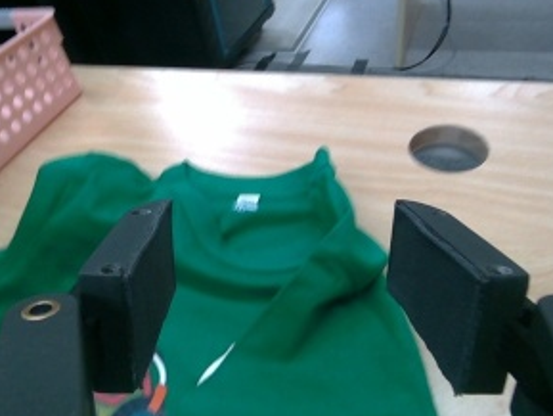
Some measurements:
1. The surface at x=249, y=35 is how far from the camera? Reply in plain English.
It's about 167.8 centimeters away.
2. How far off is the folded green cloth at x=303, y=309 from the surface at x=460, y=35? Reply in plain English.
It's about 169.6 centimeters.
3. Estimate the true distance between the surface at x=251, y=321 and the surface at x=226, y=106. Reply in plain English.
Estimated: 21.1 centimeters.
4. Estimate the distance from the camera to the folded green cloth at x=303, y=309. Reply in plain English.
The depth is 20.0 centimeters.
